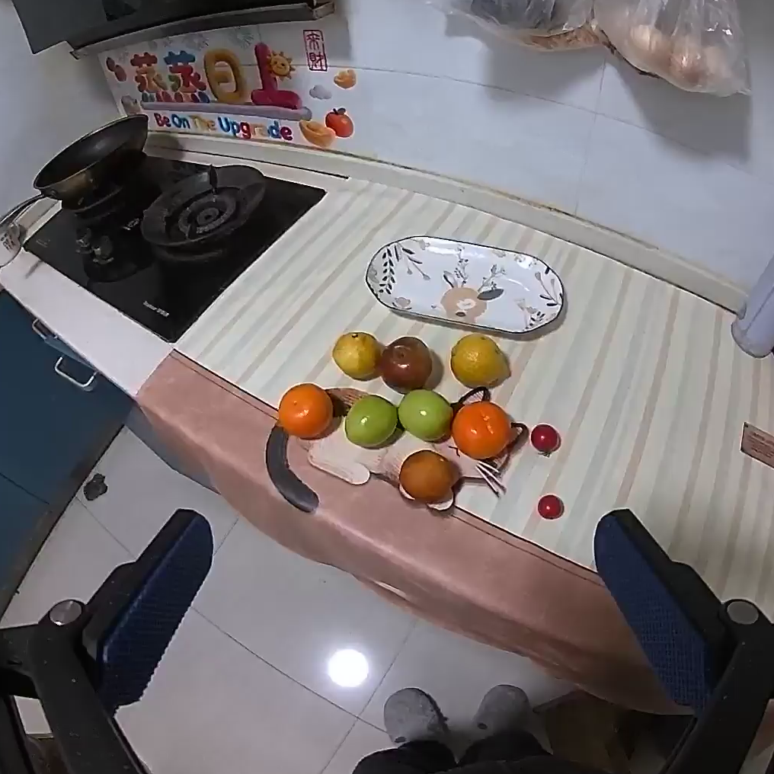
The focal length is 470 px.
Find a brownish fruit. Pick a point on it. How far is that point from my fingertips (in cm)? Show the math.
Where the fingertips would meet: at (400, 498), depth ≈ 13.1 cm
Brownish fruit: at (407, 358), depth ≈ 53.8 cm
Ahead = object depth - fingertip depth = 53.8 - 13.1 = 40.7 cm
Right of the fingertips ≈ 0.8 cm
Down from the fingertips ≈ -5.5 cm
Total distance = √(ahead² + right² + down²) = √(40.7² + 0.8² + (-5.5)²) = 41.1 cm
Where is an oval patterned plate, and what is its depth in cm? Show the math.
Location: (471, 286)
Opposite edges: (369, 265), (562, 303)
Apparent size = √((562 - 369)² + (303 - 265)²) = 197 px
Actual size ≈ 28.1 cm
Depth = focal length × actual size / apparent size = 470 × 28.1 / 197 = 67.0 cm
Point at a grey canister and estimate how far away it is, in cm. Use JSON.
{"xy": [763, 321], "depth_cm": 52.5}
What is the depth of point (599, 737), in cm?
70.1
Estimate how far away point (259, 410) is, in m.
0.570
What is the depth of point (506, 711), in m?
0.886
